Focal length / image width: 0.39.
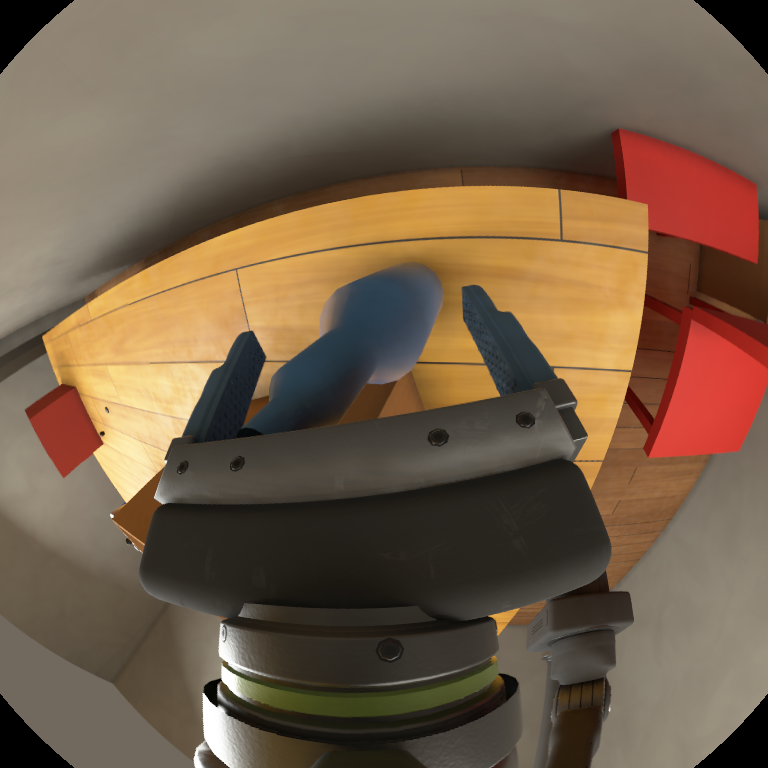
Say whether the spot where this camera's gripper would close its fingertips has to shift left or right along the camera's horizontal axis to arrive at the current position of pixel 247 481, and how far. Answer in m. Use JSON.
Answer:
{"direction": "left", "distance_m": 0.018}

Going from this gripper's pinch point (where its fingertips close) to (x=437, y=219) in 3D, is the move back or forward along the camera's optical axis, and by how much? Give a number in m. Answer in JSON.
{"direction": "forward", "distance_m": 0.095}

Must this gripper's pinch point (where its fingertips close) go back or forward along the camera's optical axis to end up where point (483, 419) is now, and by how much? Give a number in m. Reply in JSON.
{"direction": "back", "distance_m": 0.086}

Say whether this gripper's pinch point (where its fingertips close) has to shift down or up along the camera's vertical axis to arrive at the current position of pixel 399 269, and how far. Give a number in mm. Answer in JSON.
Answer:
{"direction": "up", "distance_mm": 54}

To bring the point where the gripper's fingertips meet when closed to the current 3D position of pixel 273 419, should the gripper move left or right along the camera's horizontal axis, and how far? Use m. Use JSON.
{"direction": "left", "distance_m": 0.020}

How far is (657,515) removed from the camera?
3.669 ft

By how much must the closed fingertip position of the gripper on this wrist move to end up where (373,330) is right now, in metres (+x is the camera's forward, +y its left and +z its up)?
(-0.003, -0.009, -0.005)

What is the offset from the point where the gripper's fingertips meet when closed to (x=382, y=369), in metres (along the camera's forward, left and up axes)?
(0.008, -0.014, -0.024)

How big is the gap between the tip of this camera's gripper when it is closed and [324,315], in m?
0.029

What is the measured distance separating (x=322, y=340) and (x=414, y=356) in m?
0.063

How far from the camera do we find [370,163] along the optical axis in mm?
686

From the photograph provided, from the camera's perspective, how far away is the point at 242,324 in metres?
0.365

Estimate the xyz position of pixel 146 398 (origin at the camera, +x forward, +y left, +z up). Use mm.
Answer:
(551, 567, -35)

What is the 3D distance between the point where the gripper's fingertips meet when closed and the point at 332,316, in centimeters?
1.6

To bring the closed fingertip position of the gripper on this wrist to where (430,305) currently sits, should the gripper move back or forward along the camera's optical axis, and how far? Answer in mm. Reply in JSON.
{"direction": "forward", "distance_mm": 50}

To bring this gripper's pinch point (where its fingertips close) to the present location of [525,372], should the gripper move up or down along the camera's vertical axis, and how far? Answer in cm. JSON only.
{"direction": "down", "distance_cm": 2.8}

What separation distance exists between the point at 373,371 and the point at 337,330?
1.05 inches

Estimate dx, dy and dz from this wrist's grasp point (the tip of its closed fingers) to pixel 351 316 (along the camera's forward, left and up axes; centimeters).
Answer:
(-0.1, 0.2, 0.2)

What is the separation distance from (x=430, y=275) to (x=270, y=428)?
21.0 centimetres

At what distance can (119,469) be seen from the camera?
3.251 feet
